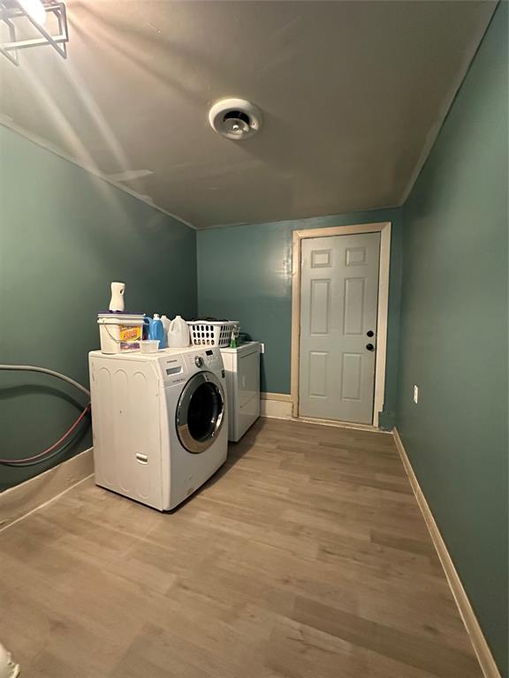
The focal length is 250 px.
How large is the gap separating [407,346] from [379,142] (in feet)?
4.49

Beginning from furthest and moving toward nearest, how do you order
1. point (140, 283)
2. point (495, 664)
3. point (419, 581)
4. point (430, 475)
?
point (140, 283)
point (430, 475)
point (419, 581)
point (495, 664)

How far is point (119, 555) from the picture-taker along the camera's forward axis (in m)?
1.18

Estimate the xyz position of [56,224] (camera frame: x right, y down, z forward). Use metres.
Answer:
(-1.22, -0.70, 1.56)

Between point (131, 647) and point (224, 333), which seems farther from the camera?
point (224, 333)

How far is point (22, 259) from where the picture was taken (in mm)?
1408

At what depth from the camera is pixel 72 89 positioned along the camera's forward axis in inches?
44.3

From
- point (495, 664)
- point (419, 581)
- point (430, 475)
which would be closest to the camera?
point (495, 664)

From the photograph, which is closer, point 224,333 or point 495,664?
point 495,664

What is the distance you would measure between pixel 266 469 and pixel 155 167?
88.4 inches

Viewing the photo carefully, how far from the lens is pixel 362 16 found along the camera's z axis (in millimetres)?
841

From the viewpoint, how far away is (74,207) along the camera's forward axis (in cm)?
167

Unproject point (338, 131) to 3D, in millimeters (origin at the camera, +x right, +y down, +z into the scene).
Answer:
(449, -1114, 1368)

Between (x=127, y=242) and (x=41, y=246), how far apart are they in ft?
2.13

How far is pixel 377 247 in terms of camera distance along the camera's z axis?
2.38 m

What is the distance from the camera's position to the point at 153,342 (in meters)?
1.55

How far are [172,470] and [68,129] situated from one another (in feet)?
6.31

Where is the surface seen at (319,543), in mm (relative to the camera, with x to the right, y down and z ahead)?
(320, 1007, 1253)

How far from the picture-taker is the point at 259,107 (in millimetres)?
1212

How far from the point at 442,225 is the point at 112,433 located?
2.13 metres

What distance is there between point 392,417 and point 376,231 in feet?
5.74

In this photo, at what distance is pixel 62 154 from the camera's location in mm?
1562

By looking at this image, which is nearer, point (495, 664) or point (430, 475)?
point (495, 664)
